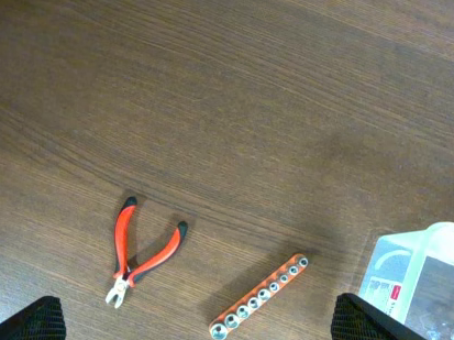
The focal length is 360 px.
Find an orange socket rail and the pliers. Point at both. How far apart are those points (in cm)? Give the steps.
Orange socket rail: pixel (272, 285), depth ≈ 36.3 cm
Pliers: pixel (128, 276), depth ≈ 35.9 cm
Gap across the image ≈ 14.6 cm
Depth gap = 36.3 - 35.9 = 0.4 cm
Straight-line distance = √(gap across the image² + depth gap²) = √(14.6² + 0.4²) = 14.6 cm
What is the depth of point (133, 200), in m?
0.375
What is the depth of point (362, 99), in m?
0.397
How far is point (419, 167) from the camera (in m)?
0.387
